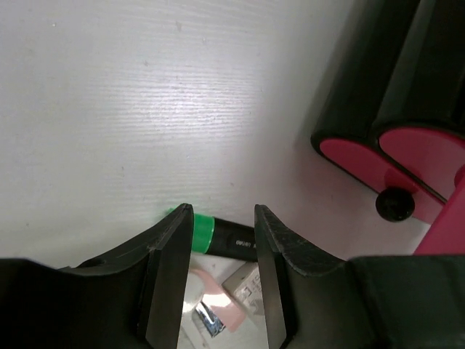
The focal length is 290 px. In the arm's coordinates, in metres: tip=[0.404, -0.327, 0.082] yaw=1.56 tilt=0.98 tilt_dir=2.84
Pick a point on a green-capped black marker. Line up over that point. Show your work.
Green-capped black marker: pixel (221, 238)
Spot straight below the gripper: (190, 203)
Offset right in the image ~ 0.019 m
Offset up in the image ~ -0.024 m
Image right, in the arm's axes = (cos(yaw), sin(yaw)) = (cos(1.56), sin(1.56)) = (0.011, 1.000)
Image up, in the arm's axes = (-sin(yaw), cos(yaw)) = (-1.000, 0.011)
Move = offset right * image right + offset up * image up = 0.019 * (0.011, 1.000) + (-0.024) * (-1.000, 0.011) = (0.024, 0.019) m
Goal = tip + move = (0.404, -0.327) + (0.024, 0.019) = (0.428, -0.308) m
Length of the move = sqrt(0.024**2 + 0.019**2) = 0.031 m
Already lined up (within 0.02 m)? 0.031 >= 0.02, so no
